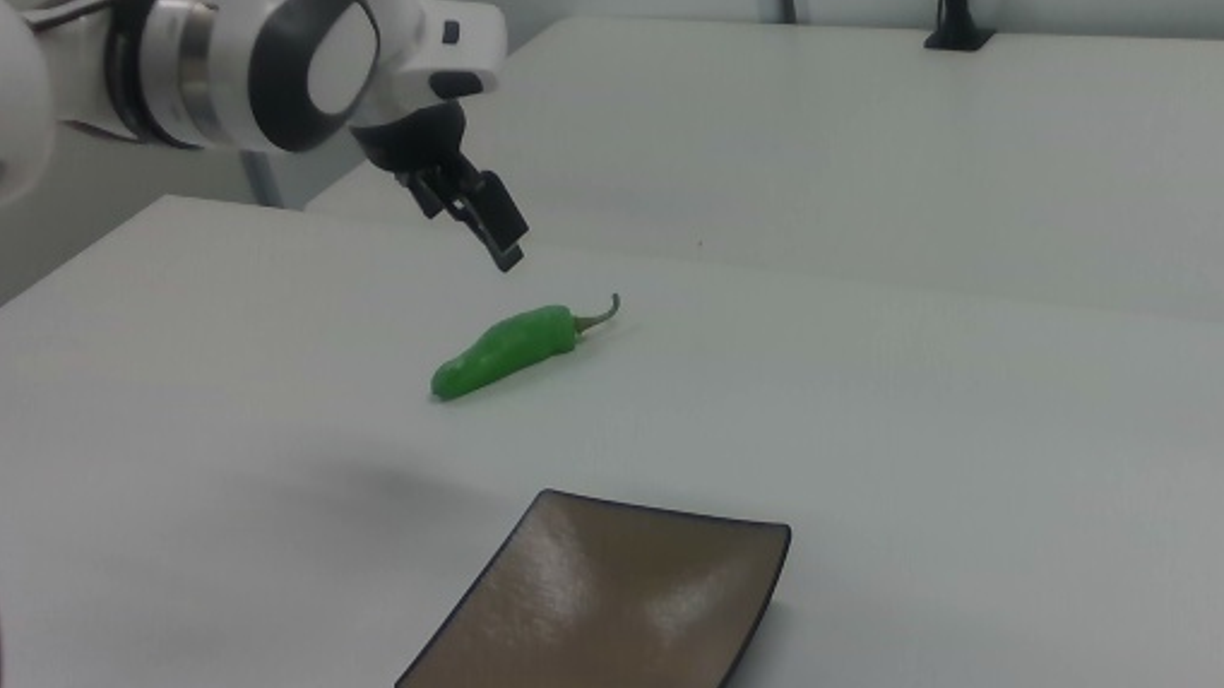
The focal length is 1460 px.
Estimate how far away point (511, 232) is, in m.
1.05
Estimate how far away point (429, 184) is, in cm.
103.8
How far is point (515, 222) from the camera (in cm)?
104.3
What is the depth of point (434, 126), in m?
0.99
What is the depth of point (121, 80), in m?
0.84
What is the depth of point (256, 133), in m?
0.83
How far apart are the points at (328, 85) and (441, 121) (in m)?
0.15
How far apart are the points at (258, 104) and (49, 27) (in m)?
0.12
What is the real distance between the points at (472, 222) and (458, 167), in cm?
4.4
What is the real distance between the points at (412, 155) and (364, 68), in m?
0.13
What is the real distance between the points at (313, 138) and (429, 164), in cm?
15.7
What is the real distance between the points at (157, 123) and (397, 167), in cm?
18.4
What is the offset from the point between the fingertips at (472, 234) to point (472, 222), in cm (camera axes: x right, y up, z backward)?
1.5, 0.3, 7.3
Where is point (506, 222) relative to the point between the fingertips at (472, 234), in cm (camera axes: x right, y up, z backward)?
3.9, 0.3, 7.2
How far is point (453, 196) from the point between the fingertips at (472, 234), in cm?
8.4
